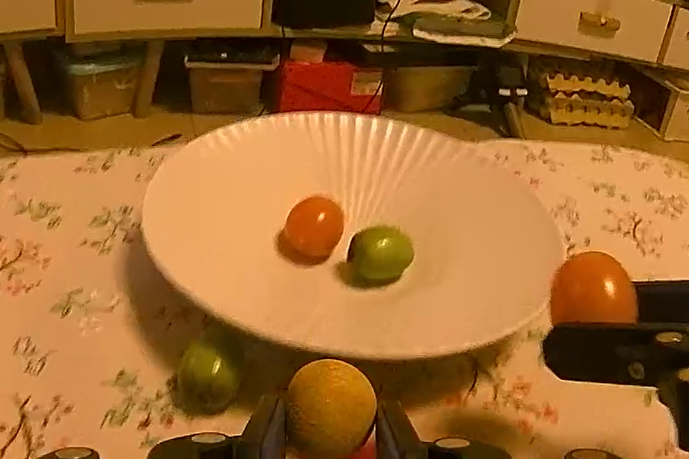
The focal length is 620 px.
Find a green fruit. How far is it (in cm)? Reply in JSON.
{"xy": [377, 251], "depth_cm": 30.3}
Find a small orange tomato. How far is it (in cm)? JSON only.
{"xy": [312, 229], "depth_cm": 31.3}
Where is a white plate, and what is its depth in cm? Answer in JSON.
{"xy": [488, 247], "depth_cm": 32.3}
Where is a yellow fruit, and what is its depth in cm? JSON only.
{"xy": [331, 398], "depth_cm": 14.5}
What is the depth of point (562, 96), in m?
1.39
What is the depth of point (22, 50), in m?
1.04
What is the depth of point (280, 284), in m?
0.30
